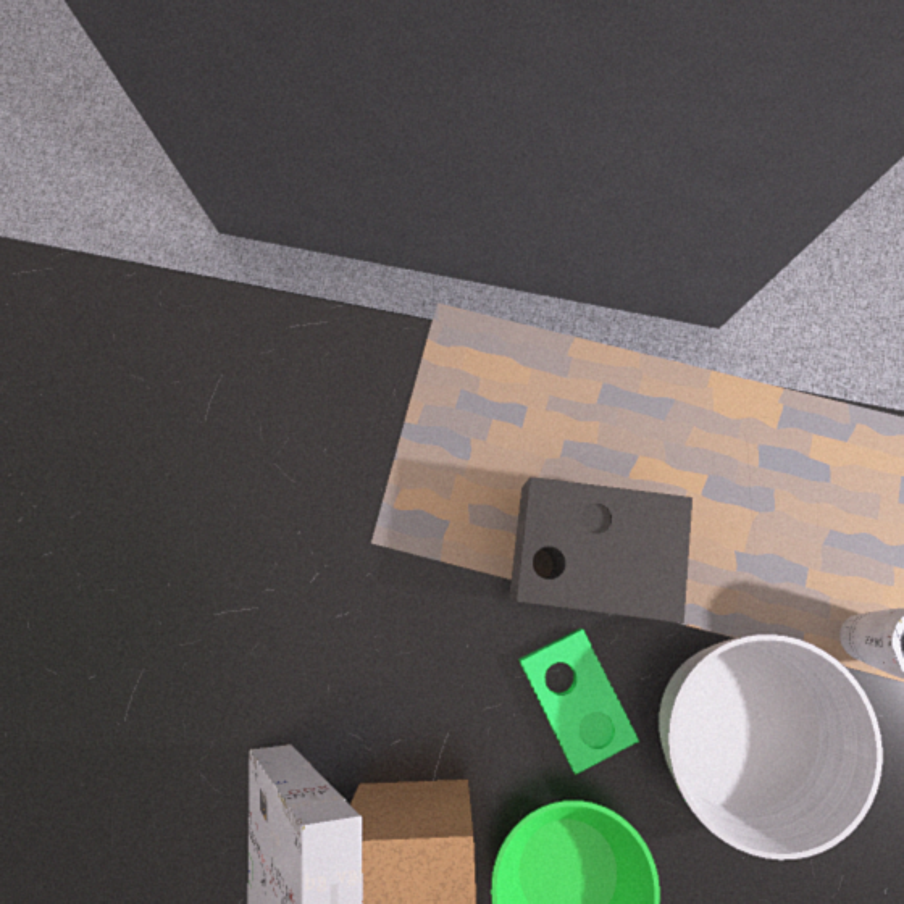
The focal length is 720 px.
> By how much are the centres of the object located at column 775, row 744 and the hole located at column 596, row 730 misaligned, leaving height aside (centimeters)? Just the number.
10.8
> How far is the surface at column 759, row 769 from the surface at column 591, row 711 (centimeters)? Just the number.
13.0
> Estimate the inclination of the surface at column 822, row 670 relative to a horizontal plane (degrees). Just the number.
81
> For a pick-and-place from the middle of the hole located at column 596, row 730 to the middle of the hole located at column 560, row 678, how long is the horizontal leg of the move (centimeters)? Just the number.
4.4
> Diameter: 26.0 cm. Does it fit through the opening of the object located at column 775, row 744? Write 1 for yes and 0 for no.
0
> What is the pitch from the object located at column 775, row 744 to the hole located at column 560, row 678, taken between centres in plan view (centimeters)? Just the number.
13.8
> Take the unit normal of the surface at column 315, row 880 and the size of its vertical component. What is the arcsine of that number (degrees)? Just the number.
67
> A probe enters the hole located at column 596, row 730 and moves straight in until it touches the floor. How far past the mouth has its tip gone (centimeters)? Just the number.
0.8
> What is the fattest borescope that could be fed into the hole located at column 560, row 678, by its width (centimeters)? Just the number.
2.4
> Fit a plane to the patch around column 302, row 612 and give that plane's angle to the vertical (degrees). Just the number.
90
